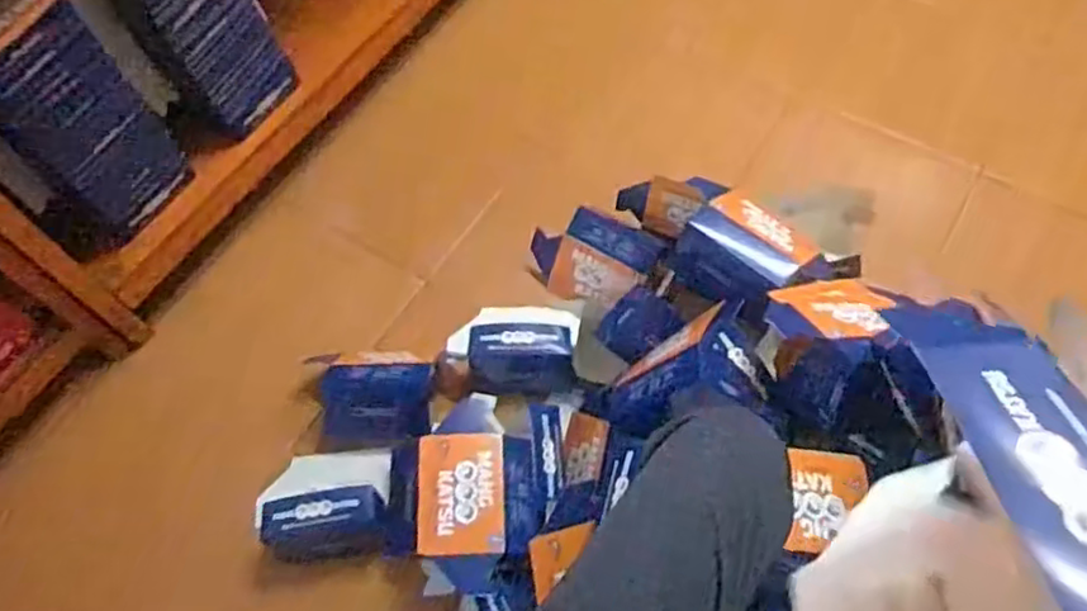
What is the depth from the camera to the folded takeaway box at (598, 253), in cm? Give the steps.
Opposite edges: (530, 249), (666, 249)
Physical size across the line of sight ≈ 25.9 cm
Apparent size = 666 - 530 = 136 px
Focal length ≈ 790 px
Distance = focal length · physical size / apparent size = 790 · 25.9 / 136 = 150.4 cm
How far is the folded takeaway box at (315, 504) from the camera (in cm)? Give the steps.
Opposite edges: (255, 503), (388, 503)
Physical size across the line of sight ≈ 21.6 cm
Apparent size = 388 - 255 = 133 px
Distance = focal length · physical size / apparent size = 790 · 21.6 / 133 = 128.3 cm
